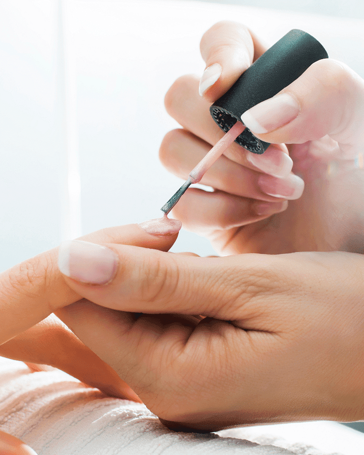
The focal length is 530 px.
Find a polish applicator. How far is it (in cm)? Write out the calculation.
Position in the image: (253, 94)
Edge pixels: (163, 210), (306, 34)
Size in pixels = sqrt((306 - 163)^2 + (210 - 34)^2) = 227 px
Actual size ≈ 6.0 cm
Depth = focal length * actual size / size in pixels = 530 * 6.0 / 227 = 14.0 cm
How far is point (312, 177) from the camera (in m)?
0.174
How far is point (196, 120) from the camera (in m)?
0.172
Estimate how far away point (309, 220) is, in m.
0.175
